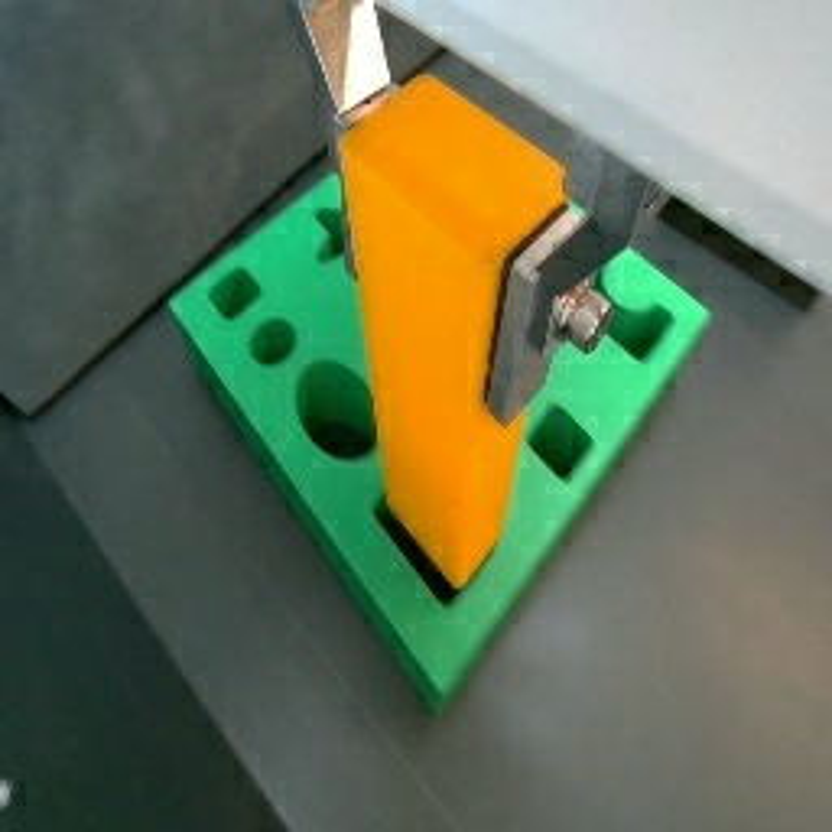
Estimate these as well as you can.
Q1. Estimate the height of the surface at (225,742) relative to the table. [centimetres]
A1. 0.0 centimeters.

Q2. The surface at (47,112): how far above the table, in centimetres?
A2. 8.8 centimeters.

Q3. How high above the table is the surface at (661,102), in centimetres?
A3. 23.3 centimeters.

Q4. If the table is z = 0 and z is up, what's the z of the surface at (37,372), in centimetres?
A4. 1.7 centimeters.

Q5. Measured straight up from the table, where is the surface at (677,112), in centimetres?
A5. 23.3 centimeters.

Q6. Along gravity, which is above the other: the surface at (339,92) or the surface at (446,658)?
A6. The surface at (339,92).

